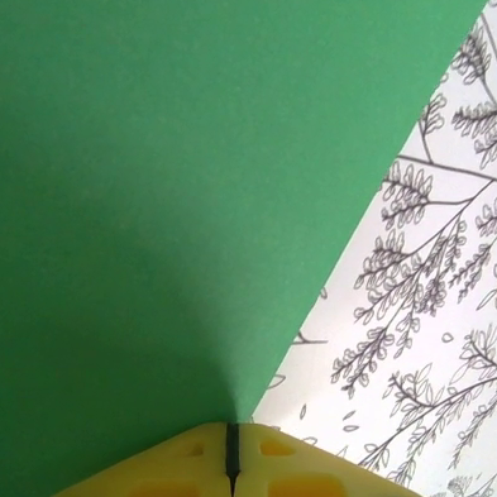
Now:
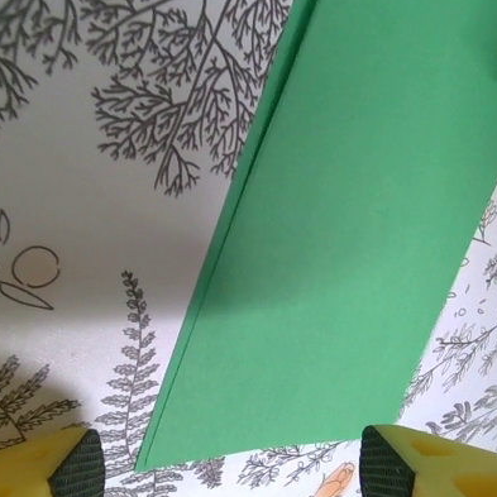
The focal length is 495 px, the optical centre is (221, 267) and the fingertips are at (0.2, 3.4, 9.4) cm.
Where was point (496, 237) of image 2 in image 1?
[335, 327]
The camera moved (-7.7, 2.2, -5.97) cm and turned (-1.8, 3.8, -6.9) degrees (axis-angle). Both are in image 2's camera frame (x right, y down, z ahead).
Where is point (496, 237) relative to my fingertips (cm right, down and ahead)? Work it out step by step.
Match in image 1: (335, 327)
Lens distortion: small
Without the rotation = (335, 327) rotated by (1.8, -3.8, 6.9) degrees = (294, 322)
Parallax in x = 294 - 496 = -202 px
Pixels from centre = 294 - 221 = 73 px
Depth = (focal length * move right - pixels from centre * move ahead) / parallax = (495 * (-7.7) - 73 * (-5.97)) / (-202) = (-3811.5 - (-435.81)) / (-202) = -3375.69 / (-202) = 16.7 cm
Right of the camera = (x - centre x) * depth / focal length = (496 - 221) * 16.7 / 495 = 9.3 cm
Down from the camera = (y - centre y) * depth / focal length = (237 - 267) * 16.7 / 495 = -1.0 cm
Offset = (right, down, depth) - fingertips = (9.3, -1.0, 16.7) - (0.2, 3.4, 9.4) = (9.1, -4.4, 7.3) cm
Would the fingertips close on that exact spot? no
